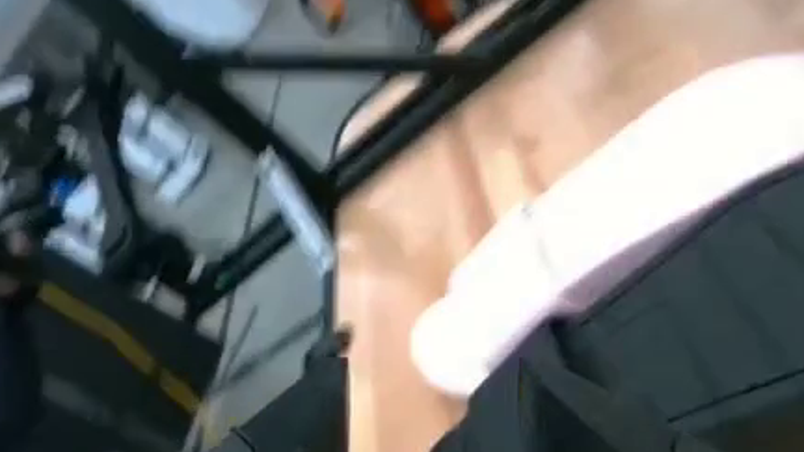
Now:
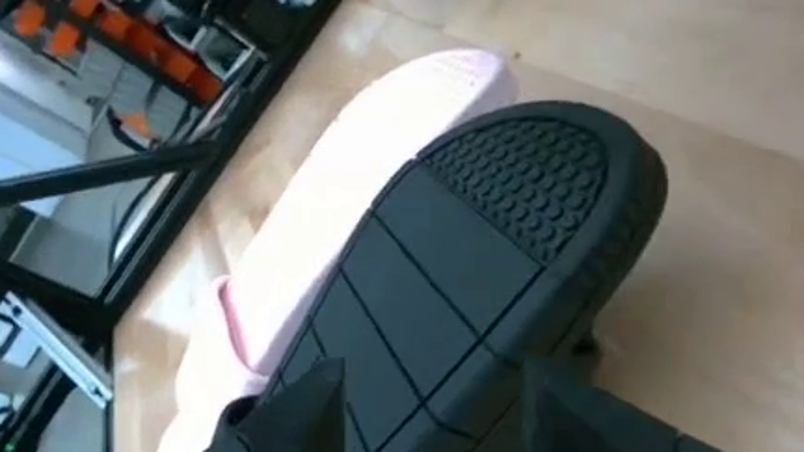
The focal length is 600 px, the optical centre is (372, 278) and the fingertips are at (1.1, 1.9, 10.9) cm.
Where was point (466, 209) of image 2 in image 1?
out of view
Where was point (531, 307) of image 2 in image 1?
out of view
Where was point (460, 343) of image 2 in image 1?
out of view
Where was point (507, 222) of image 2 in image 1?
out of view
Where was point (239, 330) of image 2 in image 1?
[543, 253]
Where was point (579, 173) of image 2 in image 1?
out of view
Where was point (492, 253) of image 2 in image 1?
out of view
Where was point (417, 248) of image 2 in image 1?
[803, 245]
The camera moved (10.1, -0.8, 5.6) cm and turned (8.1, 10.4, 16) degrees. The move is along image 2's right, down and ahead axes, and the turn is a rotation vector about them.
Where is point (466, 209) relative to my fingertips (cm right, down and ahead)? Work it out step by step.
Match in image 1: out of view, so can't triangulate
Estimated depth ~ 18.8 cm
Right of the camera = (x - centre x) * depth / focal length = (466 - 372) * 18.8 / 600 = 2.9 cm
Down from the camera = (y - centre y) * depth / focal length = (209 - 278) * 18.8 / 600 = -2.2 cm
Offset = (right, down, depth) - fingertips = (2.9, -2.2, 18.8) - (1.1, 1.9, 10.9) = (1.8, -4.1, 7.9) cm
If I closed now, would that point be between the fingertips? no
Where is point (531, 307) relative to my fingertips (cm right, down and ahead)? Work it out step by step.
Match in image 1: out of view, so can't triangulate
Estimated depth ~ 15.3 cm
Right of the camera = (x - centre x) * depth / focal length = (531 - 372) * 15.3 / 600 = 4.1 cm
Down from the camera = (y - centre y) * depth / focal length = (307 - 278) * 15.3 / 600 = 0.7 cm
Offset = (right, down, depth) - fingertips = (4.1, 0.7, 15.3) - (1.1, 1.9, 10.9) = (3.0, -1.2, 4.4) cm
If I closed now, would that point be between the fingertips? no
